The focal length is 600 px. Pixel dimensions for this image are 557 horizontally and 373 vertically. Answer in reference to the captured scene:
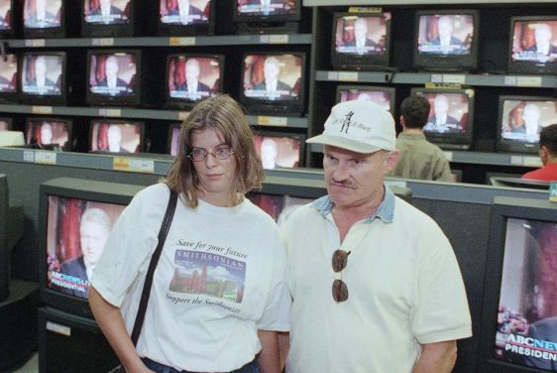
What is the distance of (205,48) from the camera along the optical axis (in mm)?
5849

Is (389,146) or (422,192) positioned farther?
(422,192)

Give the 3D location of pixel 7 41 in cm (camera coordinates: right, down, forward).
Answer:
(-284, -152, 608)

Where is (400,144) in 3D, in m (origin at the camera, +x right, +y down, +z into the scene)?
(0.76, -0.27, 3.85)

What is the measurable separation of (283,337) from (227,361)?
0.22m

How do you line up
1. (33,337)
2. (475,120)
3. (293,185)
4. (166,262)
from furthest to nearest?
(475,120), (33,337), (293,185), (166,262)

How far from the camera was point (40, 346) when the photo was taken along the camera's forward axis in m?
2.37

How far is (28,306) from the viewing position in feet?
8.55

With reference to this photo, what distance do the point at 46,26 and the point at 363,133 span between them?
532 cm

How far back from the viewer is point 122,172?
8.68ft

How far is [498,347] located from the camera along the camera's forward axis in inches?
74.1

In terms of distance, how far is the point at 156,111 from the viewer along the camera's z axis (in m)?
5.52

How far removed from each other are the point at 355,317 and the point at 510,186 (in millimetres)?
1219

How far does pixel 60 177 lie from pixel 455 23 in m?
3.23

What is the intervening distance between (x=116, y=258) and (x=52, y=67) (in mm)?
4944

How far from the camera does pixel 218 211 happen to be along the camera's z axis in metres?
1.56

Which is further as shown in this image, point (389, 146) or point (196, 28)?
point (196, 28)

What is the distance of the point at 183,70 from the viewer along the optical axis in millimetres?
5421

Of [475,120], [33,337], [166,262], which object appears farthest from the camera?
[475,120]

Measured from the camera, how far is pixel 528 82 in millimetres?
4458

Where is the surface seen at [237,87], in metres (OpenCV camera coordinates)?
(-0.42, -0.98, 5.91)

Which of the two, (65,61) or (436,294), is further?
(65,61)

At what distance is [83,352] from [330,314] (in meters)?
1.19
